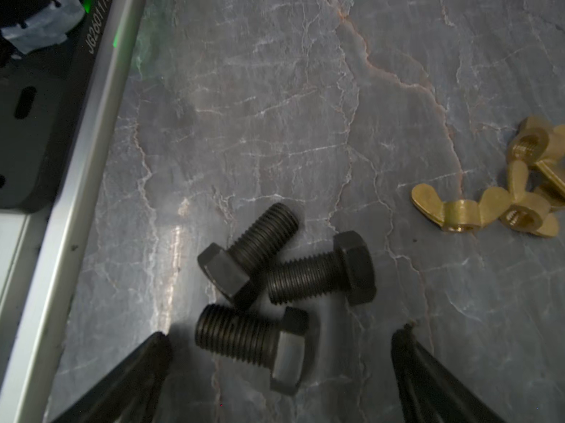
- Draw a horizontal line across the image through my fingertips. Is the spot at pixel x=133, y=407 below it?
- yes
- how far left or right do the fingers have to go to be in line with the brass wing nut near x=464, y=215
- right by 82mm
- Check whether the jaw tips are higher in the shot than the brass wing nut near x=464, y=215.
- no
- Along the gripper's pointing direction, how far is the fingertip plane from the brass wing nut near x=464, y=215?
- around 32mm
